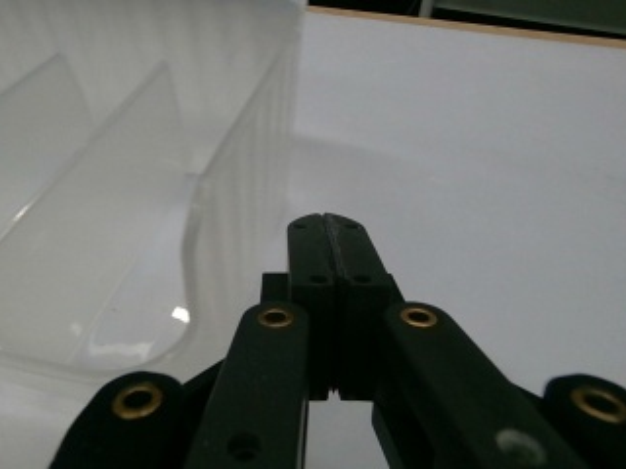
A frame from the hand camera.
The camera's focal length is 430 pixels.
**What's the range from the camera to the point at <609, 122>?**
about 26.3 centimetres

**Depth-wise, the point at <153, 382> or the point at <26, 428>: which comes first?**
the point at <153, 382>

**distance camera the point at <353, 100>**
about 27.8 centimetres

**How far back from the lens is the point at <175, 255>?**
about 19.4 centimetres

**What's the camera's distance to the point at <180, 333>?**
about 16.7 centimetres

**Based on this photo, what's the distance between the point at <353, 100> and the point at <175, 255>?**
about 15.6 centimetres

